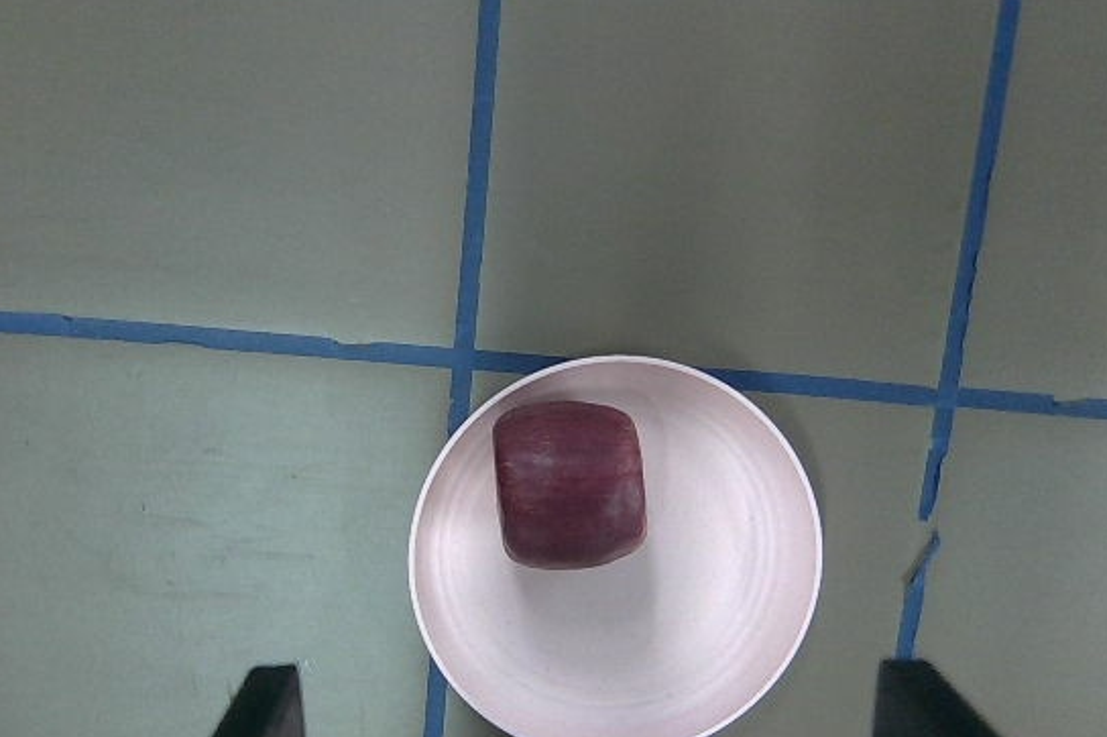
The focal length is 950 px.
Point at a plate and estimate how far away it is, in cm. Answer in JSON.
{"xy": [633, 656], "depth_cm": 47.6}
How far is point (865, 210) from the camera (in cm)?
44.8
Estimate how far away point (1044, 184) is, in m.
0.45
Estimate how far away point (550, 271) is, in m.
0.45
